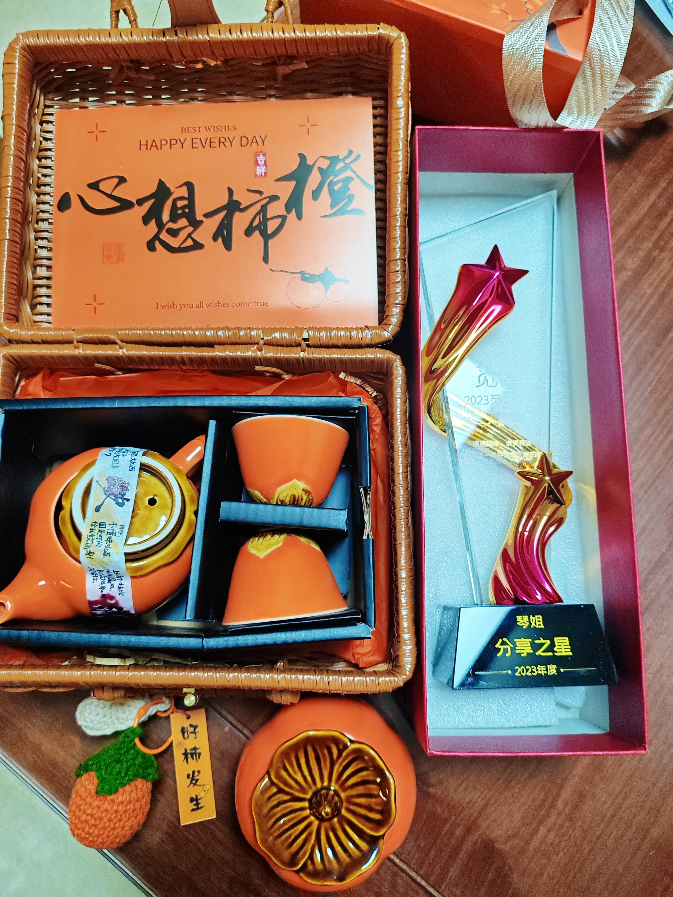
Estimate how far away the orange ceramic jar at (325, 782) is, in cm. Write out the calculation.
Edges: (325, 696), (325, 892)
Actual size ≈ 11.0 cm
Size in pixels = 892 - 696 = 196 px
Focal length ≈ 700 px
Depth = focal length · actual size / size in pixels = 700 · 11.0 / 196 = 39.3 cm
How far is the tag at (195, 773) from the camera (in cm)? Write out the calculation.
Edges: (187, 711), (198, 821)
Actual size ≈ 6.7 cm
Size in pixels = √((198 - 187)² + (821 - 711)²) = 111 px
Depth = focal length · actual size / size in pixels = 700 · 6.7 / 111 = 42.3 cm
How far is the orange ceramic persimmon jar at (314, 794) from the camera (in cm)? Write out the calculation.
Edges: (325, 696), (325, 892)
Actual size ≈ 11.0 cm
Size in pixels = 892 - 696 = 196 px
Depth = focal length · actual size / size in pixels = 700 · 11.0 / 196 = 39.3 cm
